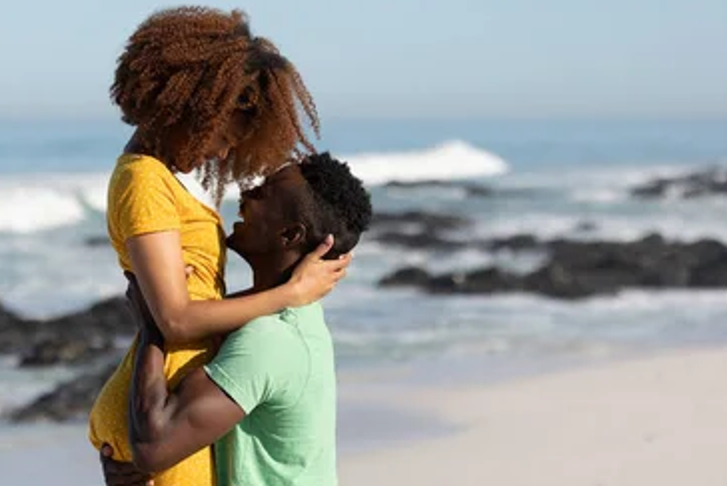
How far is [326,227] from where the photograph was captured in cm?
336

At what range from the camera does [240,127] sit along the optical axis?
3.27m

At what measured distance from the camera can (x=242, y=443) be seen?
10.8ft

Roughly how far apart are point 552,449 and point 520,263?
1576 cm

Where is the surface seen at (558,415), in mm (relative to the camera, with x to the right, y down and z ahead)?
(1192, 1053, 10018)

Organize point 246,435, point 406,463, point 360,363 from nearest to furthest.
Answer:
point 246,435 < point 406,463 < point 360,363

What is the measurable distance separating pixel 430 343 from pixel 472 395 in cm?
351

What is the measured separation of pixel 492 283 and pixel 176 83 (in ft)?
54.1

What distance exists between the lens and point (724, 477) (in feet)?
26.1

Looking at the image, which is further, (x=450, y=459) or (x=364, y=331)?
(x=364, y=331)

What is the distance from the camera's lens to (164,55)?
10.6 feet

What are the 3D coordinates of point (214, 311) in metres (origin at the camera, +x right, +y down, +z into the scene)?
(-0.29, 0.13, 3.19)

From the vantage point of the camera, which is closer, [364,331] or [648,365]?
[648,365]

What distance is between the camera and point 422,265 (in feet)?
78.6

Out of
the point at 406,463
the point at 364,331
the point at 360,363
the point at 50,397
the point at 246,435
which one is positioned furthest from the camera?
the point at 364,331

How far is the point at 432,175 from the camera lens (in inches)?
2307

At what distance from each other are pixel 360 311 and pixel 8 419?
7114 millimetres

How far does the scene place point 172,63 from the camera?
3220mm

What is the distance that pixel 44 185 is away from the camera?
35914mm

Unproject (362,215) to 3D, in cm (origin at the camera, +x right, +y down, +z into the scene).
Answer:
(0, -6, 340)

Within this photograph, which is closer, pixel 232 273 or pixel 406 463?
pixel 406 463

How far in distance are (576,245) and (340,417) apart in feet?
49.1

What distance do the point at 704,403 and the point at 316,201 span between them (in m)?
7.25
